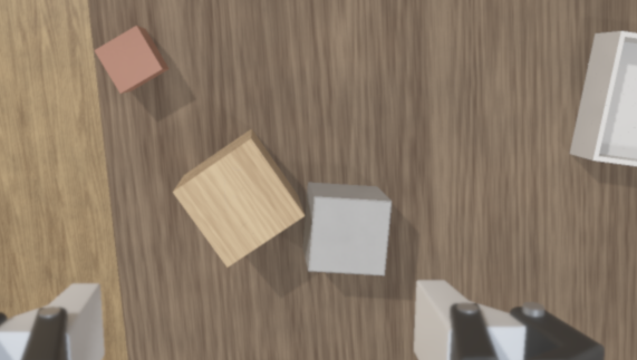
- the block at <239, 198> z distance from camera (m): 0.35
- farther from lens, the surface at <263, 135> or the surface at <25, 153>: surface at <25, 153>
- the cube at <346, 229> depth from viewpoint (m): 0.37
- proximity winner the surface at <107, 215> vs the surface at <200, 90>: surface at <200, 90>
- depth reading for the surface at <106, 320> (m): 1.36
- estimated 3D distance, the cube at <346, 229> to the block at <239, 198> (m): 0.07
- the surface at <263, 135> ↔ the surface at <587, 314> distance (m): 0.27
